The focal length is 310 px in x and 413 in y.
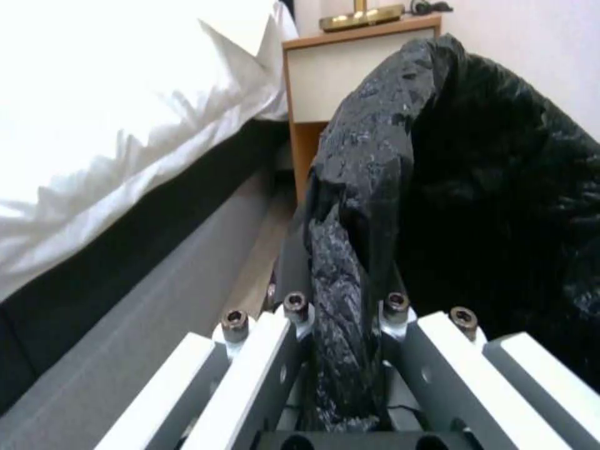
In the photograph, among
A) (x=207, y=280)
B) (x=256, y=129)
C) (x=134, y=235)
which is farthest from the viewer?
(x=256, y=129)

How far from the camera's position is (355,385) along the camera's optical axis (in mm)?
84

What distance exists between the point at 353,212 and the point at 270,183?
3.654 ft

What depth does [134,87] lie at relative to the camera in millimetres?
460

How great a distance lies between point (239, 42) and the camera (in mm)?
587

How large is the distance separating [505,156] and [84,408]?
1.842 feet

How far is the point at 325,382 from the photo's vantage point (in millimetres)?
88

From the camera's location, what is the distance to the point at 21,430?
0.380m

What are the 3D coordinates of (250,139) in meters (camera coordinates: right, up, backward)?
(-0.145, 0.190, -0.874)

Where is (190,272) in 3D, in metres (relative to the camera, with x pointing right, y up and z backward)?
(-0.236, -0.071, -0.653)

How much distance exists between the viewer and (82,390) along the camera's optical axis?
442 millimetres

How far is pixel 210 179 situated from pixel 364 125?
2.087 feet

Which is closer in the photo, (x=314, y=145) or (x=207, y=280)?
(x=207, y=280)

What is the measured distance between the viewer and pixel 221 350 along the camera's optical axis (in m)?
0.091

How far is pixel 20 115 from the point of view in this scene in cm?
34.0

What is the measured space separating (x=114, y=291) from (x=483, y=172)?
1.754 feet

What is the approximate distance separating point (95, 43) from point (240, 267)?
1.788 ft

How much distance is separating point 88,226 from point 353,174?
44.1 centimetres

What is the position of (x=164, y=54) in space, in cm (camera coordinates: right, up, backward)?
(-22.8, 21.8, -50.9)

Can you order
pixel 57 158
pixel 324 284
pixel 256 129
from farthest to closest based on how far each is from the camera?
pixel 256 129 → pixel 57 158 → pixel 324 284

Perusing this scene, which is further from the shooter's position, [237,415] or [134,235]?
[134,235]

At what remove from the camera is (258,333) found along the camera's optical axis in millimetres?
87

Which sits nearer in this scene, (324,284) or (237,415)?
(237,415)
